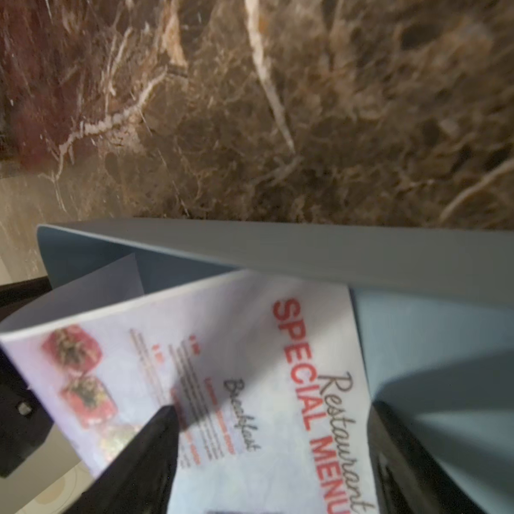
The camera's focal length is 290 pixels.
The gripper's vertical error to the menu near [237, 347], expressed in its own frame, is 2.5cm up.
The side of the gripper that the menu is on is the left.
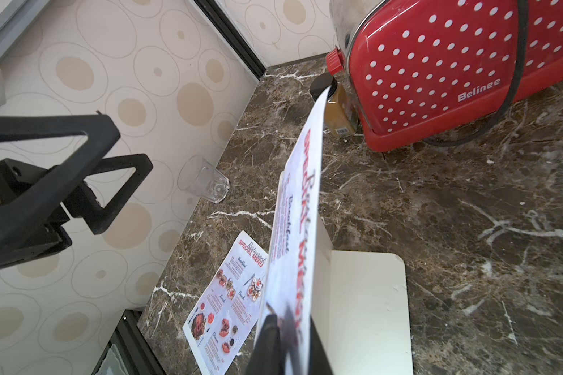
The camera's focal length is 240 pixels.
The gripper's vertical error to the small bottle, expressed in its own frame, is 1.6cm up.
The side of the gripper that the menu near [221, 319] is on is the left.
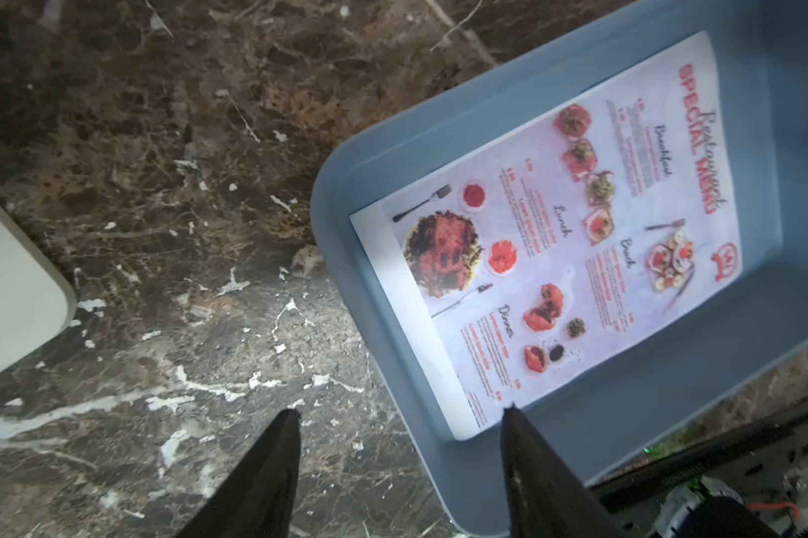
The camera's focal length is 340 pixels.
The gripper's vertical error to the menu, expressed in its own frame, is 0.3cm up.
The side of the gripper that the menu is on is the right.
